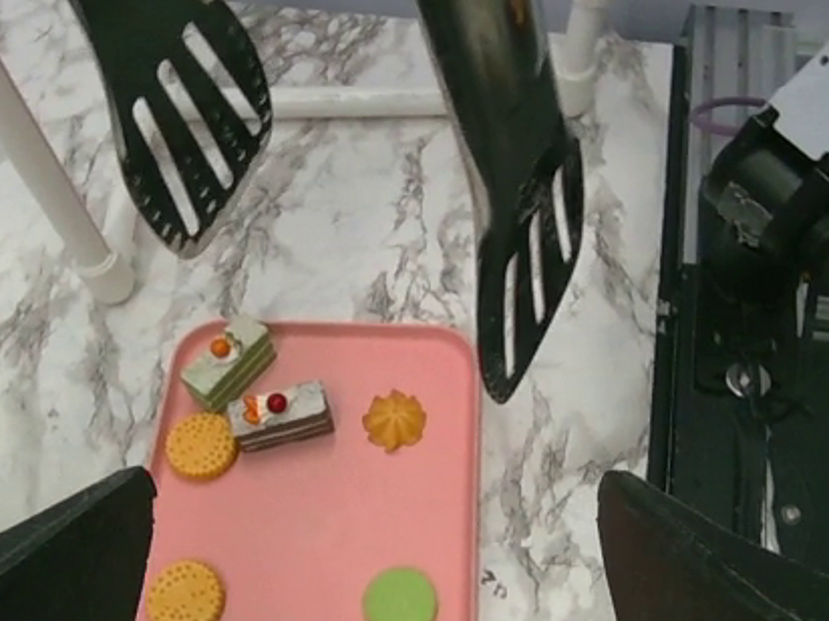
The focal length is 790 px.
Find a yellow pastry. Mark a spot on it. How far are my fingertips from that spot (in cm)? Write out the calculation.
Where the fingertips would meet: at (373, 489), depth ≈ 14.9 cm
Yellow pastry: at (395, 419), depth ≈ 54.1 cm
Ahead = object depth - fingertip depth = 54.1 - 14.9 = 39.2 cm
Right of the fingertips ≈ -0.3 cm
Down from the fingertips ≈ 0.1 cm
Total distance = √(ahead² + right² + down²) = √(39.2² + (-0.3)² + 0.1²) = 39.2 cm
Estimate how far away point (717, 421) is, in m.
0.540
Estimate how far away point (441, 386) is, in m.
0.560
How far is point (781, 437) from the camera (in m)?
0.531
